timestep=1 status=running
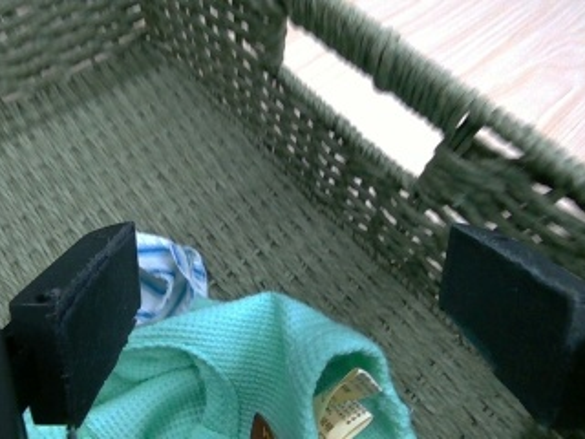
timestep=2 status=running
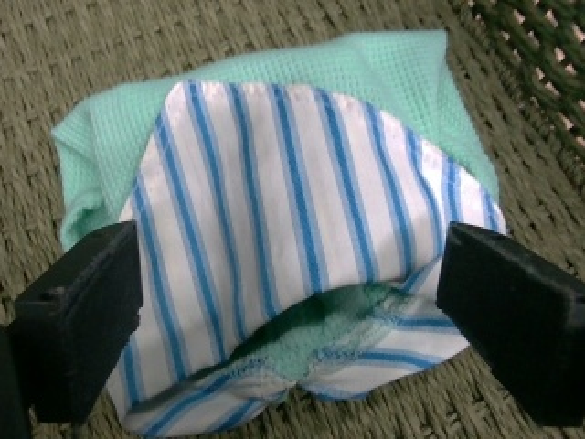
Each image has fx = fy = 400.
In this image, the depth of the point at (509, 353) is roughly 7.9 centimeters.
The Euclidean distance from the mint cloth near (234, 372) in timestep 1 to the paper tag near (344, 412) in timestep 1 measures 4.5 centimeters.
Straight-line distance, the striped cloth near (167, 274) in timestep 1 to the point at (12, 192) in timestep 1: 13.2 centimeters.
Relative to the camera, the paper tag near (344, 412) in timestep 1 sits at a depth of 14.9 centimeters.
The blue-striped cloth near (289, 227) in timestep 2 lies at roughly 12.6 centimeters from the camera.
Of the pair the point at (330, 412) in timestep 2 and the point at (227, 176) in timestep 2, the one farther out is the point at (330, 412) in timestep 2.
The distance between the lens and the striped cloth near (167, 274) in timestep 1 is 16.4 centimeters.
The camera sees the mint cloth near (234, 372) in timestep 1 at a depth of 16.0 centimeters.
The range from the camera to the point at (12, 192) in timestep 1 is 21.9 centimeters.
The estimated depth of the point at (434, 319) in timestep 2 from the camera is 12.4 centimeters.
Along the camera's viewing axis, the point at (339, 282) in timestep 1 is 21.1 centimeters out.
